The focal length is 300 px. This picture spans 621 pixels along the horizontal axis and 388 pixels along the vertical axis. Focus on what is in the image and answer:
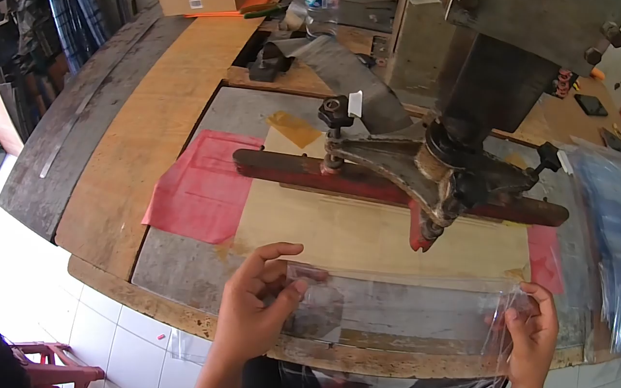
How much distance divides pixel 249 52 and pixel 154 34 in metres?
0.368

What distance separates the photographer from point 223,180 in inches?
17.39

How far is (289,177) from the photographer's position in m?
0.364

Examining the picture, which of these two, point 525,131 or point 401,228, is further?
point 525,131

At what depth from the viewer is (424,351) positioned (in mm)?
321

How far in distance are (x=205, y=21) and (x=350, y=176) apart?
653mm

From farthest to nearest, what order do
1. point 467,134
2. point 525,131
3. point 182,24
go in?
point 182,24, point 525,131, point 467,134

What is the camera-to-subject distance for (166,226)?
401mm

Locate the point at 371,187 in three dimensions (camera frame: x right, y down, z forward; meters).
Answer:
(0.074, -0.008, 0.354)

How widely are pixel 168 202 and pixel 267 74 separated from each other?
0.303m

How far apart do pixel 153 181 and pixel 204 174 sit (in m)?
0.092

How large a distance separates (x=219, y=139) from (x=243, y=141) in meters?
0.041

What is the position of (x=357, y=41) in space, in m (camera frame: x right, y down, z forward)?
(0.101, -0.350, 0.614)

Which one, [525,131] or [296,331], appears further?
[525,131]

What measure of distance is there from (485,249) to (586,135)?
512 mm

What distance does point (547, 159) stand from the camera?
238 millimetres

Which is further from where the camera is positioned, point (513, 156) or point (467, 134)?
point (513, 156)

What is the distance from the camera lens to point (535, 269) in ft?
1.184

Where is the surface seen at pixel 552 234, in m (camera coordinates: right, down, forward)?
(0.418, 0.075, 0.389)

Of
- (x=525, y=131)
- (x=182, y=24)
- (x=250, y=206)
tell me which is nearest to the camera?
(x=250, y=206)

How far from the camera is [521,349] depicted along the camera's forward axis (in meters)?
0.258

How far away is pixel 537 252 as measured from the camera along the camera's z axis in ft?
1.225

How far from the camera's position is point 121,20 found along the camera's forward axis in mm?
1398
